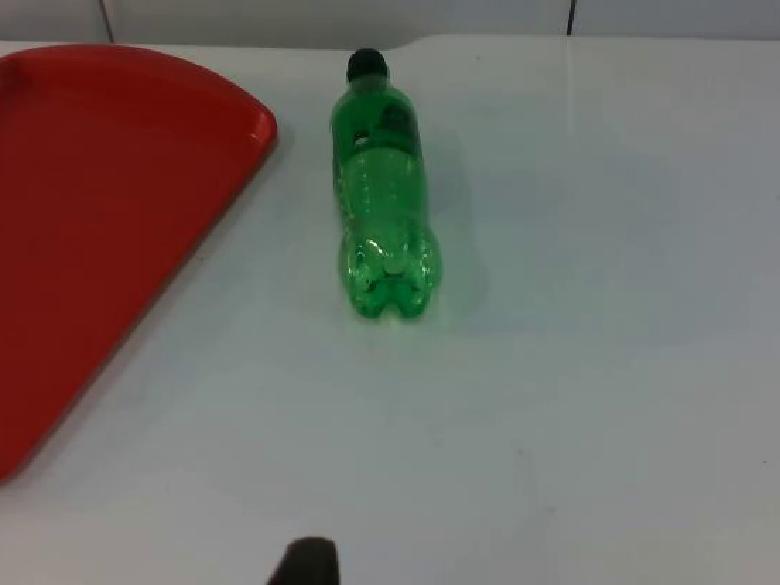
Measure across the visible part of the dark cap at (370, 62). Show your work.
Real span ≈ 2.6 cm
Edge pixels: (348, 66), (384, 61)
Apparent span = √((384 - 348)² + (66 - 61)²) = 36 px
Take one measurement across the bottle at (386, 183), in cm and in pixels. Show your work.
Real span ≈ 5.7 cm
Edge pixels: (336, 186), (426, 181)
Apparent span = √((426 - 336)² + (186 - 181)²) = 90 px
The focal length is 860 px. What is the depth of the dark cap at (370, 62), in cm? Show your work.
Depth = focal length × real span / apparent span = 860 × 2.6 / 36 = 62.1 cm
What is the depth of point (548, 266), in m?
0.54
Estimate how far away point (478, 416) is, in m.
0.46
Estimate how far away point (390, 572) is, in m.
0.41
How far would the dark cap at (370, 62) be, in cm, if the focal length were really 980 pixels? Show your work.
Depth = focal length × real span / apparent span = 980 × 2.6 / 36 = 70.8 cm
